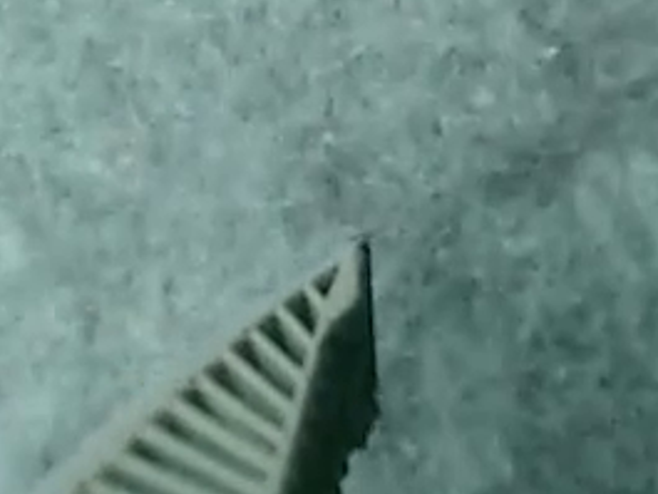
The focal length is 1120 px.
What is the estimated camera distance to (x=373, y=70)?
15.7cm

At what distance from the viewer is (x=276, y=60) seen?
0.529ft

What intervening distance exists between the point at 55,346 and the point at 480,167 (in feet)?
0.208

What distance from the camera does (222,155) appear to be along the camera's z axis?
0.161 meters

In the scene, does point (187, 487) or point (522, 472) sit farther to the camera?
point (522, 472)

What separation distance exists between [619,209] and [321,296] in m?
0.048

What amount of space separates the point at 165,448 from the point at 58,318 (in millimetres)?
67

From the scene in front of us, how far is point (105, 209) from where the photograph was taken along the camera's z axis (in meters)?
0.165

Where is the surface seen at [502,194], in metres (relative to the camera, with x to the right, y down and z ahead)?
(0.023, -0.007, 0.150)

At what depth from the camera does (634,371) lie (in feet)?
0.467

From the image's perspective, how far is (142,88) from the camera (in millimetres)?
166

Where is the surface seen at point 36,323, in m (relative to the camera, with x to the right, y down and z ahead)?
(-0.040, 0.010, 0.165)

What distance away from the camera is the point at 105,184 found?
0.542 feet

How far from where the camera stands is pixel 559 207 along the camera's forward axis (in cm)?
14.8

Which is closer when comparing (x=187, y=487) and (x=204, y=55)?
(x=187, y=487)

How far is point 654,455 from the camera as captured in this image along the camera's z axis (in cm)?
14.1

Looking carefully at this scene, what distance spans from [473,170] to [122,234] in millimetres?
50

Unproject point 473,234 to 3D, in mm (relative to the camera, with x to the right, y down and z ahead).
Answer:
(19, -2, 150)

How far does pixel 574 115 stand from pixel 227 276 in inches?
2.07

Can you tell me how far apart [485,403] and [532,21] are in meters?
0.053
